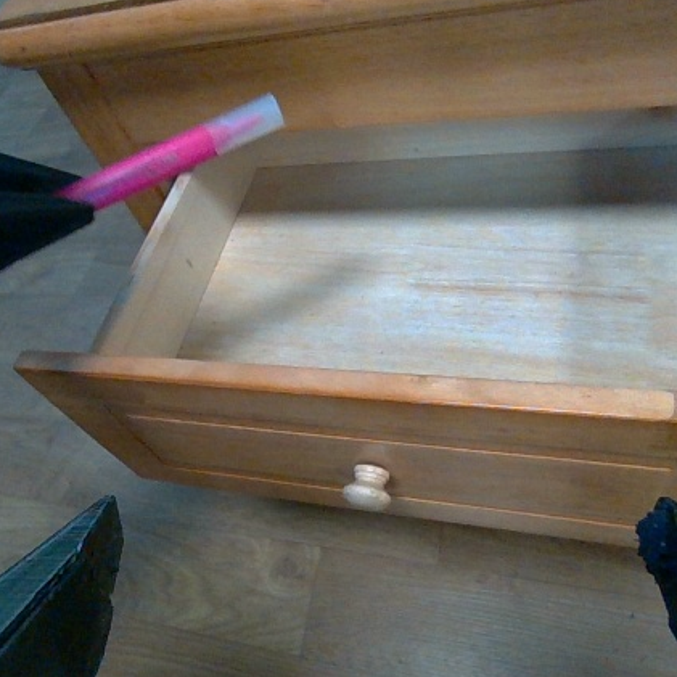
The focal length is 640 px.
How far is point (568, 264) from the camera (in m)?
0.40
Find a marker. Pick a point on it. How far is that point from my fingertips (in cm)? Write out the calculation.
Where the fingertips would meet: at (370, 513), depth: about 10.0 cm
Marker: at (174, 153), depth: about 29.2 cm
Forward = object depth - fingertip depth = 29.2 - 10.0 = 19.2 cm
Right of the fingertips: about -7.4 cm
Down from the fingertips: about -12.2 cm
Total distance = sqrt(forward^2 + right^2 + down^2) = sqrt(19.2^2 + (-7.4)^2 + (-12.2)^2) = 23.9 cm
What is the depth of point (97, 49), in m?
0.35
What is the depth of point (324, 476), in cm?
35.6
